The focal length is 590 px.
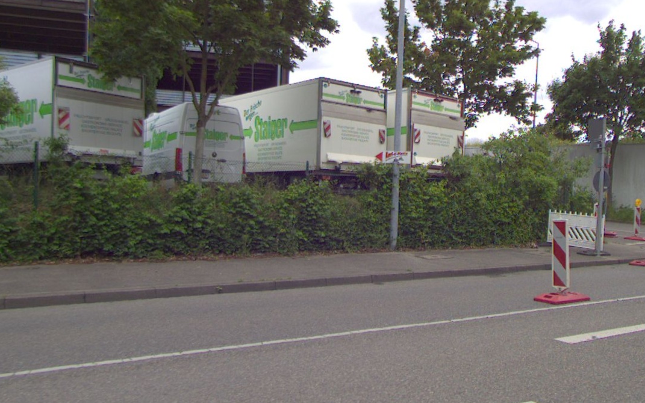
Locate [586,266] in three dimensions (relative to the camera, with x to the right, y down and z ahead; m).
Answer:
(5.95, 1.40, 13.04)

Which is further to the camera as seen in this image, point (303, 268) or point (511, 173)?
point (511, 173)

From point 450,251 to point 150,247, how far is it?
22.3ft

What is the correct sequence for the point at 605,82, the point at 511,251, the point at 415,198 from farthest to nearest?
the point at 605,82, the point at 415,198, the point at 511,251

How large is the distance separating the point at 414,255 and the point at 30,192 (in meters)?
8.40

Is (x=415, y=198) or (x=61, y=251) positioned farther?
(x=415, y=198)

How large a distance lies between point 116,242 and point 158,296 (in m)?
3.81

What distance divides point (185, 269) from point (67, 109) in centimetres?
590

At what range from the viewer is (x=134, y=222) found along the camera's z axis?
1205cm

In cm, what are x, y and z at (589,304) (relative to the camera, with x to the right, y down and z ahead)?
(389, 144, 843)

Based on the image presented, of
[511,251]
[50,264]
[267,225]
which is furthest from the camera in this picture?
[511,251]

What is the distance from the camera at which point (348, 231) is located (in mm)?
14567

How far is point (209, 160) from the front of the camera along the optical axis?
52.4 ft

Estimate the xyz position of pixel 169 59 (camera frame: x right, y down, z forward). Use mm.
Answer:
(-3520, -3150, 13927)

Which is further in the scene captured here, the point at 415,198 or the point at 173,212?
the point at 415,198

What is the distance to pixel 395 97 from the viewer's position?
14994mm

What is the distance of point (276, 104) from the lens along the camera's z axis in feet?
59.1

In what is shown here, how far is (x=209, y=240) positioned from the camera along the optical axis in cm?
1284

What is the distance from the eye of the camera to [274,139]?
18.2 m

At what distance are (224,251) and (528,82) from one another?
13415mm

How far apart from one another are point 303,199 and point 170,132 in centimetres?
443

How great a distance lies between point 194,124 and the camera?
15823 millimetres

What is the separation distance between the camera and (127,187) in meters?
12.0
